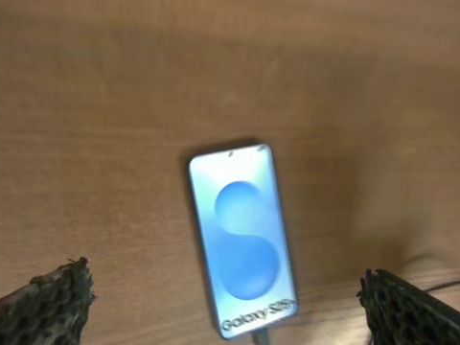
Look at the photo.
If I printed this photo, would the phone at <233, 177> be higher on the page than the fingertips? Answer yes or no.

Yes

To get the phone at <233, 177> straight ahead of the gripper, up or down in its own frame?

down

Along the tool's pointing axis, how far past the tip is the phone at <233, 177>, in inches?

6.4

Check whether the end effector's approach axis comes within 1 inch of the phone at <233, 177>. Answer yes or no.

No

